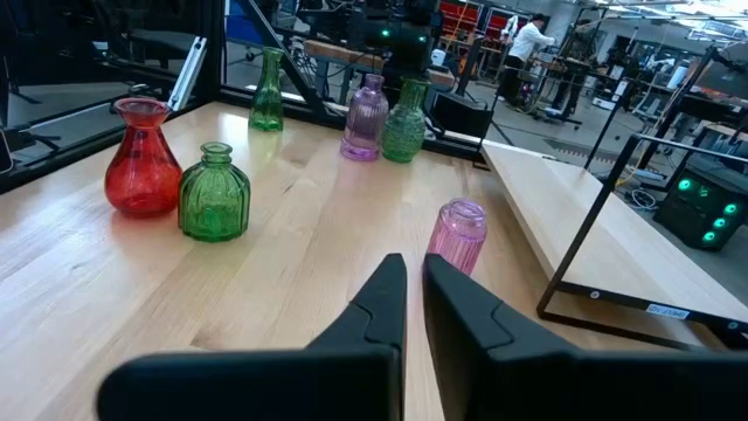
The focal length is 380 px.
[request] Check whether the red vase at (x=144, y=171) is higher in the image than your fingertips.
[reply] Yep
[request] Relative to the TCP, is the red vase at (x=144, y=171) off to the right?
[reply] Nope
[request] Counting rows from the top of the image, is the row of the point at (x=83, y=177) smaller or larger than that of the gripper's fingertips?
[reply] Smaller
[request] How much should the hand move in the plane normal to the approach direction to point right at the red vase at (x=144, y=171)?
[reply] Left by 0.218 metres and down by 0.030 metres
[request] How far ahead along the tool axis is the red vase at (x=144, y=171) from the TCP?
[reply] 0.238 metres
